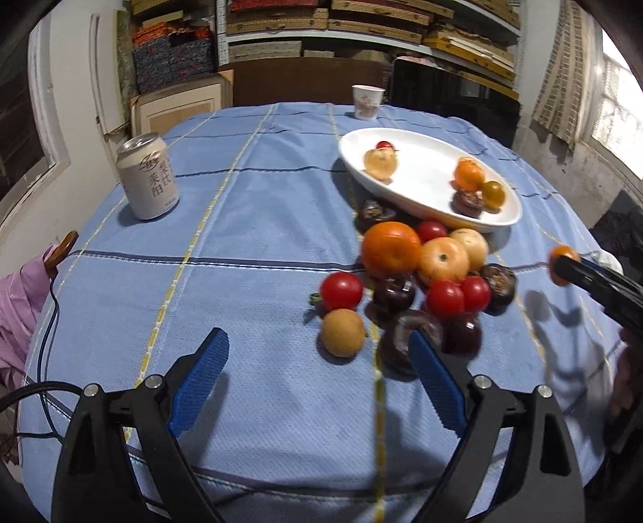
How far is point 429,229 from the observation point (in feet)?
0.65

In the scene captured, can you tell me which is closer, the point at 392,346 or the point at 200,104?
the point at 392,346

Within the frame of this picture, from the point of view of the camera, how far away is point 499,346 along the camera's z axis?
0.15 meters

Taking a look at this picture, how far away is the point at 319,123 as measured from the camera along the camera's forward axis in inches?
18.28

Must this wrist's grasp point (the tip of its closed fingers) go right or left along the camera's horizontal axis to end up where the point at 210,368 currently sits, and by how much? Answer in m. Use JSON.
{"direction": "left", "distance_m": 0.045}

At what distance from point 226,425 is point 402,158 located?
1.251 ft

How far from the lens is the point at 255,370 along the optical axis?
0.14 meters

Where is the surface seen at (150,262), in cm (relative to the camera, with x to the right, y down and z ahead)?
(-15.5, -0.2, 19.2)

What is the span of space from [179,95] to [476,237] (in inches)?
58.45

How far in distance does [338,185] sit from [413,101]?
125.3 cm

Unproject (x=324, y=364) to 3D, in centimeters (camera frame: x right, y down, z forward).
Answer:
(0.4, 6.1, 14.5)

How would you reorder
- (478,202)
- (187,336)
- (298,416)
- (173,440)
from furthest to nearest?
(478,202) → (187,336) → (298,416) → (173,440)

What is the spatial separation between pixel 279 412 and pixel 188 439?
0.194 feet

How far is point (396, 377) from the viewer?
5.43 inches

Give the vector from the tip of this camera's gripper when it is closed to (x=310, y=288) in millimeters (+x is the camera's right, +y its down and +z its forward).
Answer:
(-5, -17, 52)

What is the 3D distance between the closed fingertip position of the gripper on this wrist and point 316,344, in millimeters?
28

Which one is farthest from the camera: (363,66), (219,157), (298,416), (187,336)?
(363,66)

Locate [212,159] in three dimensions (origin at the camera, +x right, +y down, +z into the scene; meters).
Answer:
(-0.162, -0.164, 0.333)

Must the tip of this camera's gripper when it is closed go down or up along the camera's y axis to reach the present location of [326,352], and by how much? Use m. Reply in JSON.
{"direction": "down", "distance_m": 0.021}

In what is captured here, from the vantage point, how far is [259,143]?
37.3cm

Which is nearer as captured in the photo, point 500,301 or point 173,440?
point 173,440

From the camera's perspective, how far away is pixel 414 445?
0.11m

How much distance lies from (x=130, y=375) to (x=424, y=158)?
1.473 feet

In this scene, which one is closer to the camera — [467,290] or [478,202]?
[467,290]

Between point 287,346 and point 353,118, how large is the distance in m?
0.56

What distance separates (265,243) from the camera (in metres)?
0.21

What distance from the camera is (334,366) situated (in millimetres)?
144
